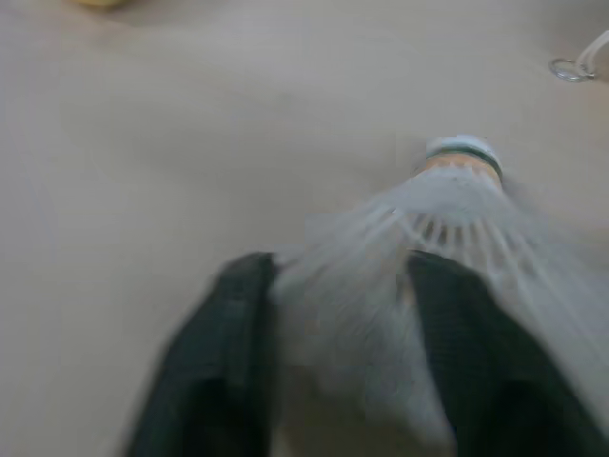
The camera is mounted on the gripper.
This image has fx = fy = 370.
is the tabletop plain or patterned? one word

Plain

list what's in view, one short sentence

A white shuttlecock, two dark gripper fingers, a small metal ring on a white cord and part of a yellow object on a pale surface.

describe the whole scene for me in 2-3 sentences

Two dark, blurry gripper fingers reach in from the bottom over a white shuttlecock lying on a pale, plain surface. A small metal ring with a white cord sits near the top right, and the edge of something yellow shows at the top left. The rest of the surface is mostly empty.

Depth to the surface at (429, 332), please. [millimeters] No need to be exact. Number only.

74

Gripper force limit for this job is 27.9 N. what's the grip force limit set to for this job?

The grip force limit is 27.9 N.

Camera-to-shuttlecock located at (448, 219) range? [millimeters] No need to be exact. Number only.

104

